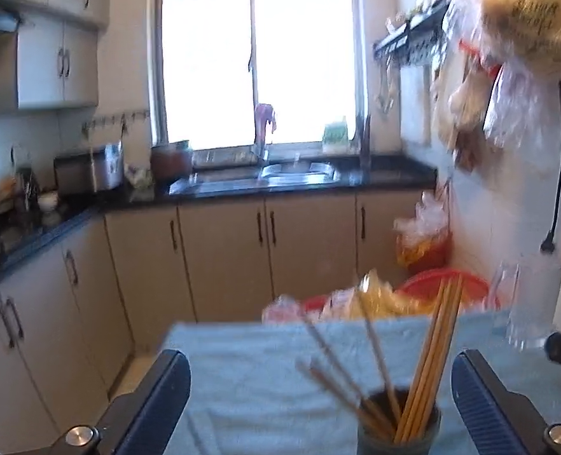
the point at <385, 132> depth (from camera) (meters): 1.96
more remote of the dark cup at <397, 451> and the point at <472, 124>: point at <472, 124>
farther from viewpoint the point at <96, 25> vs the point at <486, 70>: point at <96, 25>
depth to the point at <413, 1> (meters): 1.54
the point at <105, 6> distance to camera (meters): 1.78
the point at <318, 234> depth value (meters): 1.59
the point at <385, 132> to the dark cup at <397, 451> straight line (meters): 1.86
